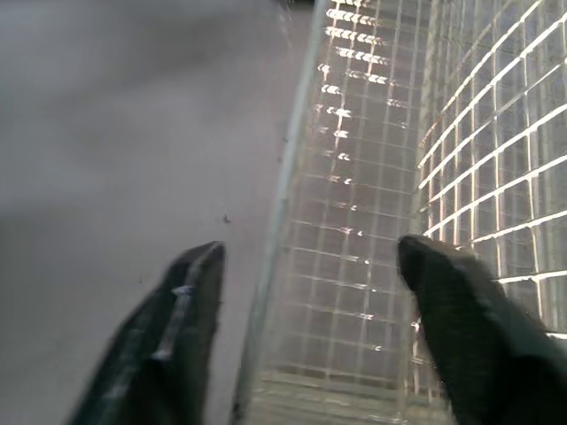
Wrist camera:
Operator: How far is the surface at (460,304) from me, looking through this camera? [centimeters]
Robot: 7.1cm.
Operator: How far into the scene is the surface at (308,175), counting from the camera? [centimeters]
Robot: 19.2cm.
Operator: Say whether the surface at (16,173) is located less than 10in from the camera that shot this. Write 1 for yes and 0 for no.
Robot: 1
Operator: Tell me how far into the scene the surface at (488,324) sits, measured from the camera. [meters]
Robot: 0.063m.
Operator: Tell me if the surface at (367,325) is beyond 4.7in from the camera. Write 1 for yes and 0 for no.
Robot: 1
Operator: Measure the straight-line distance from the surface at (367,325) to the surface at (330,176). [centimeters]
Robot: 8.0cm.
